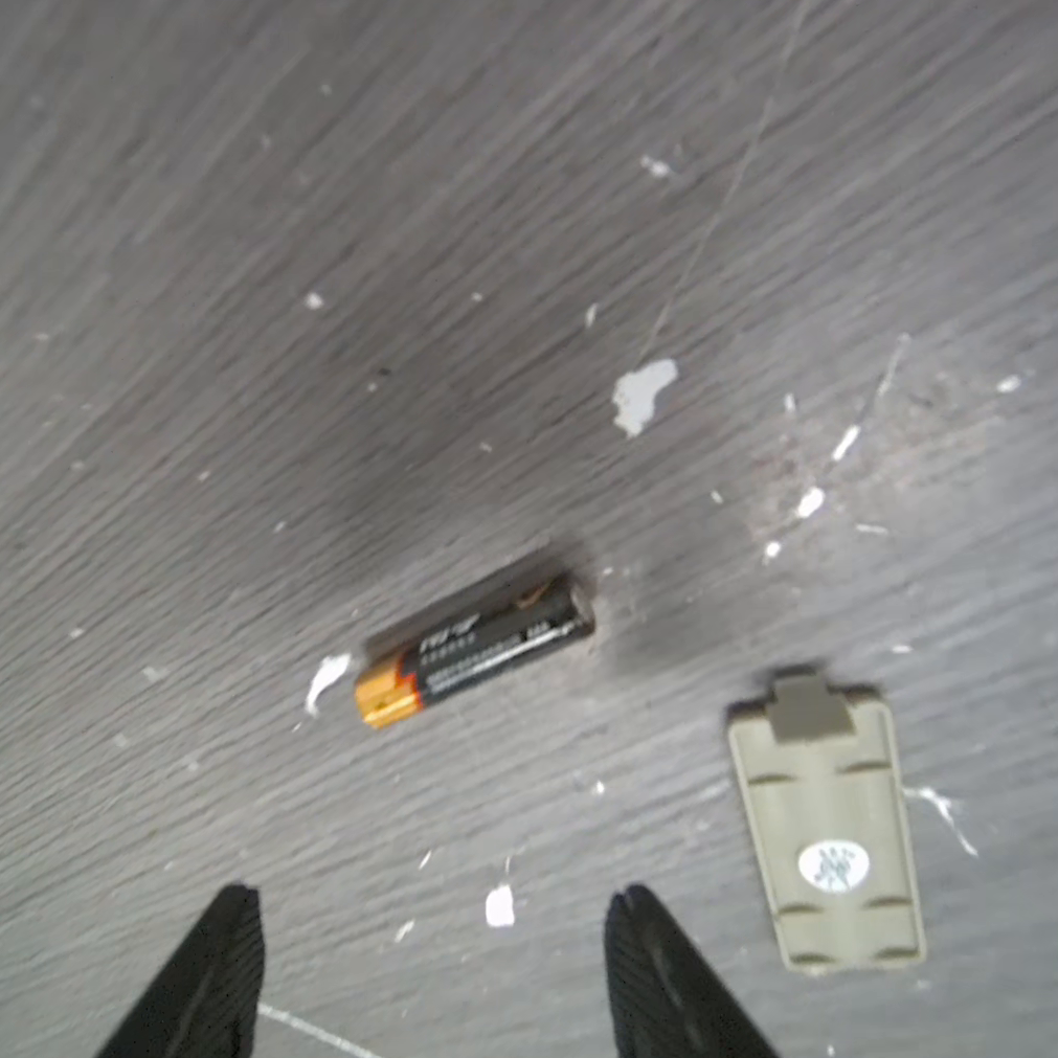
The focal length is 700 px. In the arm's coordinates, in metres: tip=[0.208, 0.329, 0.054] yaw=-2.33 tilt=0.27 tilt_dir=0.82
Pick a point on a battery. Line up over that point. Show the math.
Battery: at (494, 639)
Where the gripper would land: (487, 713)
Gap right in the picture ≈ 0.002 m
Gap up in the picture ≈ 0.021 m
Picture right, in the arm's axes = (cos(yaw), sin(yaw)) = (cos(-2.33), sin(-2.33)) = (-0.688, -0.725)
Picture up, in the arm's axes = (-sin(yaw), cos(yaw)) = (0.725, -0.688)
Move = gap right · picture right + gap up · picture up = 0.002 · (-0.688, -0.725) + 0.021 · (0.725, -0.688) = (0.014, -0.016) m
Target = tip + move = (0.208, 0.329) + (0.014, -0.016) = (0.222, 0.313) m
Length of the move = √(0.014² + (-0.016)²) = 0.021 m
Lined up already (within 0.02 m)? 0.021 ≥ 0.02, so no
